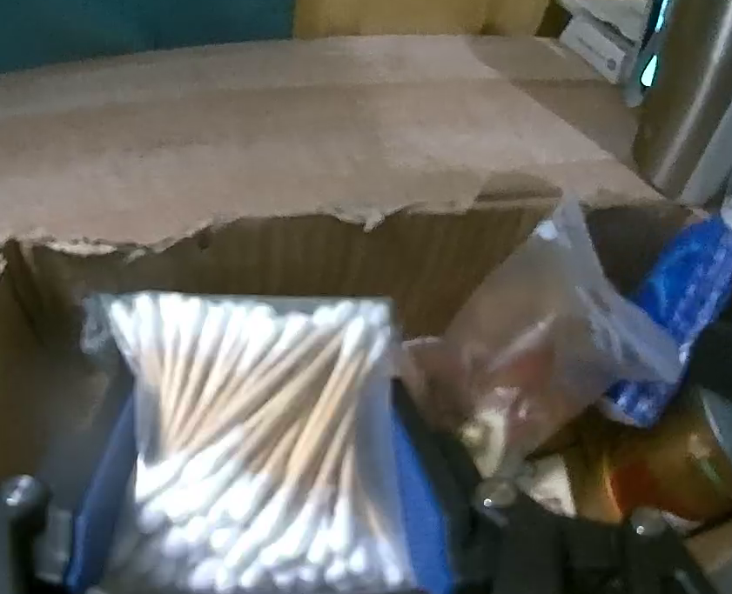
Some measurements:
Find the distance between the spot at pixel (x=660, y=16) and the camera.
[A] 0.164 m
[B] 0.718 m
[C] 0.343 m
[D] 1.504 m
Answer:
[C] 0.343 m
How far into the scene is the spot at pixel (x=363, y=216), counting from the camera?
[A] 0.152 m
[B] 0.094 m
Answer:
[A] 0.152 m
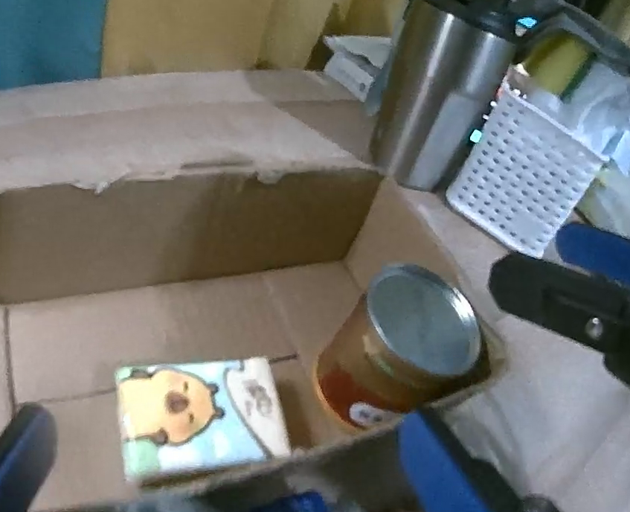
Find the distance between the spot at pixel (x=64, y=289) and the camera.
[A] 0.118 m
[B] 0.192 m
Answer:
[B] 0.192 m
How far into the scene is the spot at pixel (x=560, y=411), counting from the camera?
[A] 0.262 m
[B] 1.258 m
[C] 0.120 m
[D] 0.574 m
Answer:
[A] 0.262 m
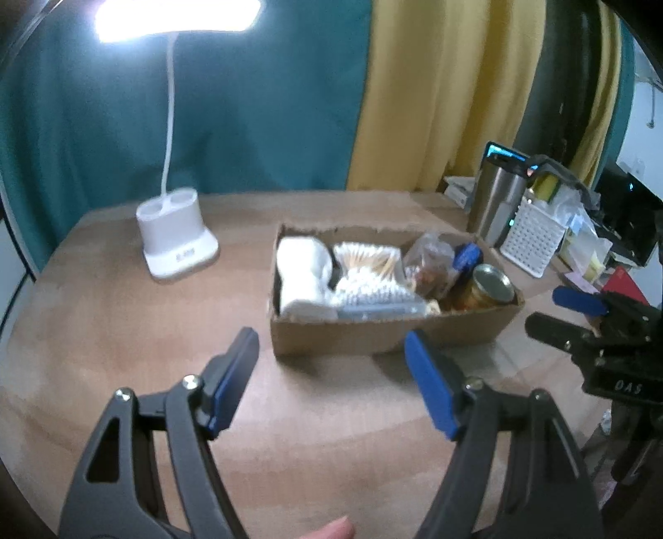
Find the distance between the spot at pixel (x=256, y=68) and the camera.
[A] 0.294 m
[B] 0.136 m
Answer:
[A] 0.294 m
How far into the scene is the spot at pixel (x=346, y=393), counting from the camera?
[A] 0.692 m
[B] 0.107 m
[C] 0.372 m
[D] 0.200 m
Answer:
[D] 0.200 m
